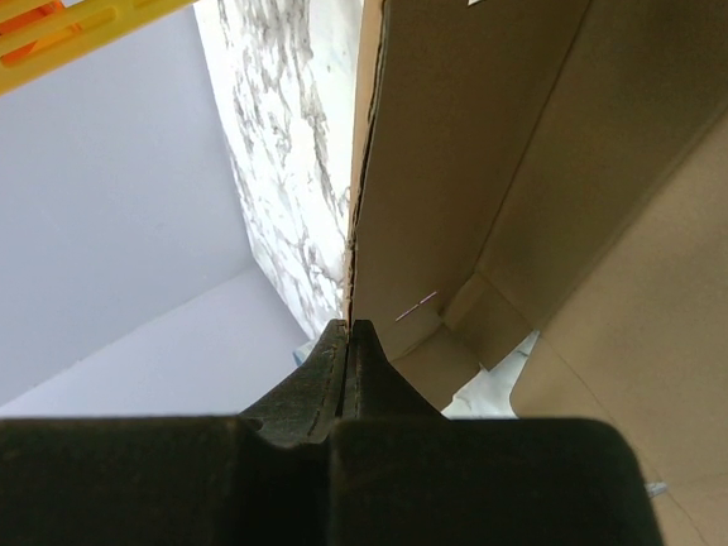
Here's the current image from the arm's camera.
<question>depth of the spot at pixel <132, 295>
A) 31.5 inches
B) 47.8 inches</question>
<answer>A</answer>
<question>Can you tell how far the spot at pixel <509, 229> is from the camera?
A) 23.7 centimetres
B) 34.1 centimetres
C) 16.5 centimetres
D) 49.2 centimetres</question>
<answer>A</answer>
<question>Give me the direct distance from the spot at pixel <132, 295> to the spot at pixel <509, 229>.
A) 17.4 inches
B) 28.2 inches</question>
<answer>B</answer>
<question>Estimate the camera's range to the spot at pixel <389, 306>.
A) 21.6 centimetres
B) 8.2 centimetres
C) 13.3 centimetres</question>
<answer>A</answer>
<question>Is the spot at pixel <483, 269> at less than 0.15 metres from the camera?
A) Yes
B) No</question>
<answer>B</answer>
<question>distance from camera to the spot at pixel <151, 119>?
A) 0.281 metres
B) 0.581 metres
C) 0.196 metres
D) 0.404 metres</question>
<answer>B</answer>
